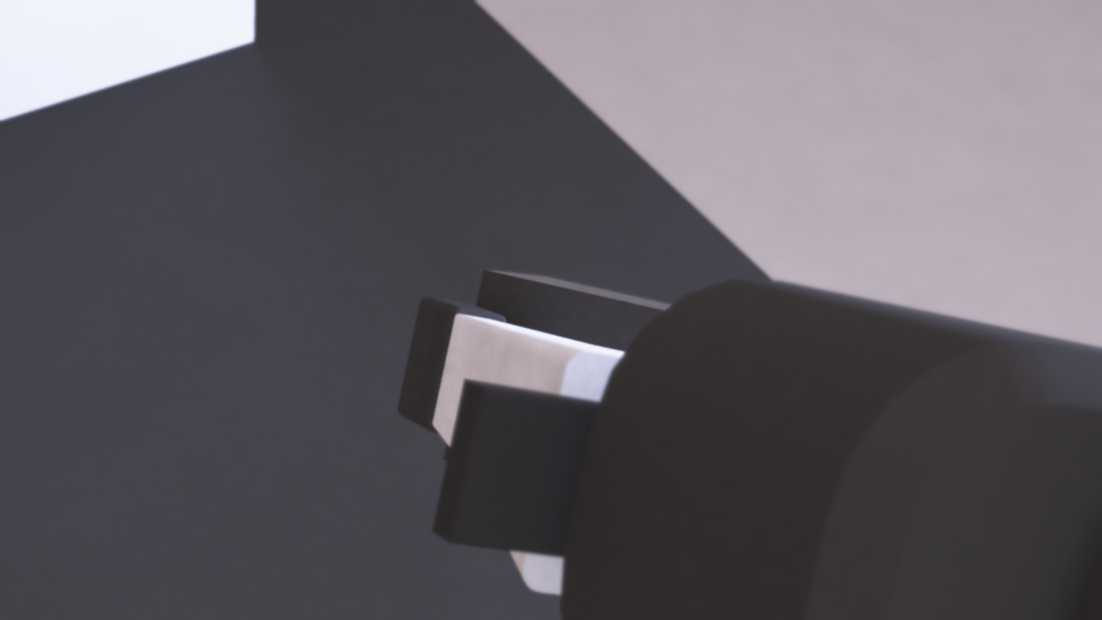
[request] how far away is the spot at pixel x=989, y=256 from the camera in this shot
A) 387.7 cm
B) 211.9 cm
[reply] B
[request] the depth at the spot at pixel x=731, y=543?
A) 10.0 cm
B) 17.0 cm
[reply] B
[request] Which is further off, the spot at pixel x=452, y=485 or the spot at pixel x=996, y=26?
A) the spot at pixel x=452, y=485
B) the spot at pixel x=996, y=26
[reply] B
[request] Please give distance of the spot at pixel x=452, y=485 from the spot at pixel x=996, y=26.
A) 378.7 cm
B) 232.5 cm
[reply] B
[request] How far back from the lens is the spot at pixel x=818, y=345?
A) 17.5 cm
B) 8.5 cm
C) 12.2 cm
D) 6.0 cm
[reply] A
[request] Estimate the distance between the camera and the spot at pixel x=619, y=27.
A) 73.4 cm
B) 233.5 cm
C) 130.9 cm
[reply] B
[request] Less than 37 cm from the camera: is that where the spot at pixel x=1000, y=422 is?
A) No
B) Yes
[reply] B
